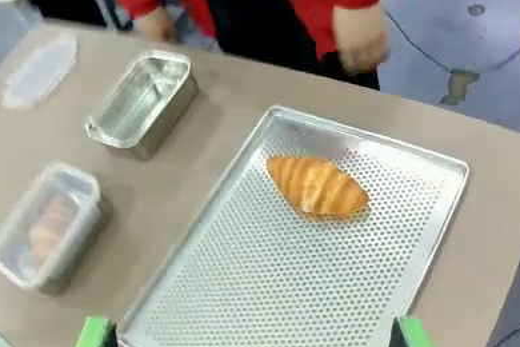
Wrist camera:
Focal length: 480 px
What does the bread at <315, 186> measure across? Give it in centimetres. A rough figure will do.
~7 cm
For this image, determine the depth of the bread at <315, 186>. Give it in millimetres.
~587 mm
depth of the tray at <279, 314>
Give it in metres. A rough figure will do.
~0.56 m
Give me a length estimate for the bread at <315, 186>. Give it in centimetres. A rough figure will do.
~12 cm
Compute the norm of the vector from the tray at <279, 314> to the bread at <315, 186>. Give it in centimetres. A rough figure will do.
~16 cm
